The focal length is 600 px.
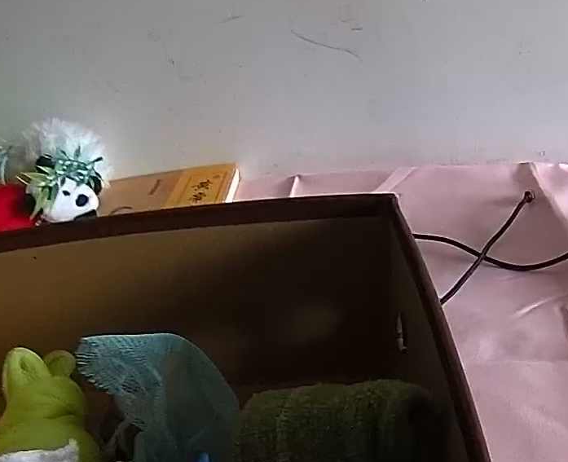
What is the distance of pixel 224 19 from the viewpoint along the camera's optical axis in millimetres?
546

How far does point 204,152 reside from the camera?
1.991ft

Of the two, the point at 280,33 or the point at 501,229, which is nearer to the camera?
the point at 501,229

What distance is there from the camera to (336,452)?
7.59 inches

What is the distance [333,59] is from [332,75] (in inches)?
0.60

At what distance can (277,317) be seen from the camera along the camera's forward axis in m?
0.317

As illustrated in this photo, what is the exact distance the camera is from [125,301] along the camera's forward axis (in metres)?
0.311

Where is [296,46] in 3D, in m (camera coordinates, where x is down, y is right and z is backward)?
(-0.175, 0.012, -0.555)

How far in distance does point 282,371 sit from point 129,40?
0.378 metres

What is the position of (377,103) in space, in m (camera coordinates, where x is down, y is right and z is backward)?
(-0.124, 0.090, -0.575)

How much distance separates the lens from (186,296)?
310mm

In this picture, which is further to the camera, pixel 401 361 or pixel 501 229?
pixel 501 229

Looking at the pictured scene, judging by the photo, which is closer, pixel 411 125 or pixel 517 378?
pixel 517 378

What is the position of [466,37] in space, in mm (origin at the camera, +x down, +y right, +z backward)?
(-188, 171, -539)

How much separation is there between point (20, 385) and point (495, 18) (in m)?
0.501

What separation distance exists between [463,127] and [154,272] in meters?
0.387

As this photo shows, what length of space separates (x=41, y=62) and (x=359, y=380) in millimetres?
455

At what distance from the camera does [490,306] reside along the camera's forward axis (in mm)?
381

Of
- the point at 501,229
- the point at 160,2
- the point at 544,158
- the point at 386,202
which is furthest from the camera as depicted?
the point at 544,158

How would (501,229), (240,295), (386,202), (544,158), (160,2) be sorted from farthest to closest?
(544,158) → (160,2) → (501,229) → (240,295) → (386,202)

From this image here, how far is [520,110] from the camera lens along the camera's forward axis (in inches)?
22.28

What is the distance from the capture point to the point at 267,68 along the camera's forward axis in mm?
565

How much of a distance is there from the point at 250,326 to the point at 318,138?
1.027ft
